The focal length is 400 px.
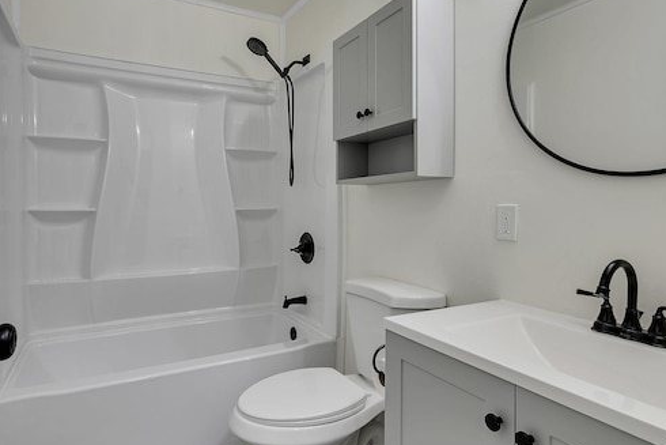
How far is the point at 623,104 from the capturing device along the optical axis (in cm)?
106

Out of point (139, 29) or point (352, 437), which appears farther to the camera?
point (139, 29)

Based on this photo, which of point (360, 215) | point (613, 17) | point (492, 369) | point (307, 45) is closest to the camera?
point (492, 369)

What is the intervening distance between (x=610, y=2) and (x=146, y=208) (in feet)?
7.68

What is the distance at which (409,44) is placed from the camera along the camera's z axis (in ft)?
4.62

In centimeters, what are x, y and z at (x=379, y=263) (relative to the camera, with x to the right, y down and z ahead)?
(21, 19, 190)

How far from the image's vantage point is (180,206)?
2.50 metres

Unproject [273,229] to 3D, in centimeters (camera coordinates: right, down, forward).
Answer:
(-43, 5, 284)

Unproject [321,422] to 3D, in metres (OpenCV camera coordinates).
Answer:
(-0.04, 0.69, 1.41)

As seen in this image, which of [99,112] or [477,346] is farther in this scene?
[99,112]

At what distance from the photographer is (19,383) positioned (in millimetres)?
1739

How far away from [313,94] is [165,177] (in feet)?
3.47

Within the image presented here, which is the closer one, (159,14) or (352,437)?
(352,437)

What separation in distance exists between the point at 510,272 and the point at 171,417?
1.53 m

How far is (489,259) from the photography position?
138 cm

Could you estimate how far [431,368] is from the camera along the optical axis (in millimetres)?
989

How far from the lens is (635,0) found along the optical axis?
103cm

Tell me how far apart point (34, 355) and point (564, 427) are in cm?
236

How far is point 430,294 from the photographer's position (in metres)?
1.53

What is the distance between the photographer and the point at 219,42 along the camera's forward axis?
8.36 feet

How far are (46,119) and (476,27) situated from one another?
7.27ft

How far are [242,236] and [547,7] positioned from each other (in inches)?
82.8

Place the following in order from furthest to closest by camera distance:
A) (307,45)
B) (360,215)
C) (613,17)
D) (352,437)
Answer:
(307,45)
(360,215)
(352,437)
(613,17)
